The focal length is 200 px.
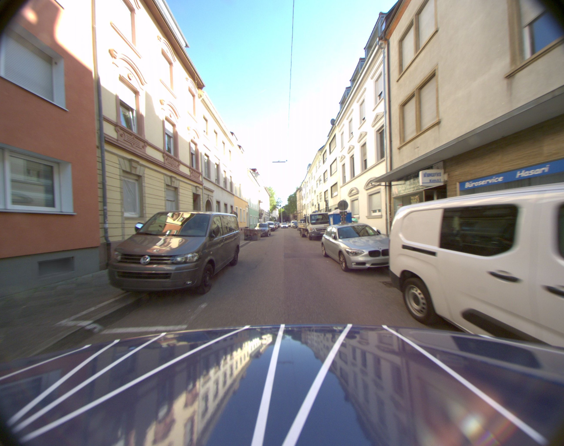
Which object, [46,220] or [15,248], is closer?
[15,248]

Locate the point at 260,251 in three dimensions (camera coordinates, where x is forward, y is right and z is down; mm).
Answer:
(11894, -1361, 1553)

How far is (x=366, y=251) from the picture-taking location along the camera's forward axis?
218 inches

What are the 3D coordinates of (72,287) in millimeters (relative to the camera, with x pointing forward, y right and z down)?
(5138, -5458, 1614)

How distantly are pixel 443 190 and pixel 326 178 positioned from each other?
21.4 metres

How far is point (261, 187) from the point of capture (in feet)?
151

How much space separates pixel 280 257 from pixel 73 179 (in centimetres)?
749

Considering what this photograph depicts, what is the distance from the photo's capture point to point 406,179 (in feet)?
31.3

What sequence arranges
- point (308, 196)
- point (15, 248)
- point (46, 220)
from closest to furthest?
1. point (15, 248)
2. point (46, 220)
3. point (308, 196)

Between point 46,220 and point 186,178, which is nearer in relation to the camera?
point 46,220

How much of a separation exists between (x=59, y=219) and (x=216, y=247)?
4.02 m

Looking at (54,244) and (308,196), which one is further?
(308,196)

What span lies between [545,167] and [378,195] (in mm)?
8752

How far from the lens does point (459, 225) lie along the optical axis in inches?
88.5

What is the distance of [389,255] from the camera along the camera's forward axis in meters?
3.51

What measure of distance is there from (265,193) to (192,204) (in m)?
51.2

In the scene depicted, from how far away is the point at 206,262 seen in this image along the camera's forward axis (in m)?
4.50

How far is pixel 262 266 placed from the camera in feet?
25.0

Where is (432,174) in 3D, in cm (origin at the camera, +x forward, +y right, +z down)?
(714, 539, -182)

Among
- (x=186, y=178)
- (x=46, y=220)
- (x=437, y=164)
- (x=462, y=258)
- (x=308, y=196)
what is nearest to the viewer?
(x=462, y=258)

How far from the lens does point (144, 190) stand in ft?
27.5

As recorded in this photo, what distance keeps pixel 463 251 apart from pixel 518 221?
2099 mm

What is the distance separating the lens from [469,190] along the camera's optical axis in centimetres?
637
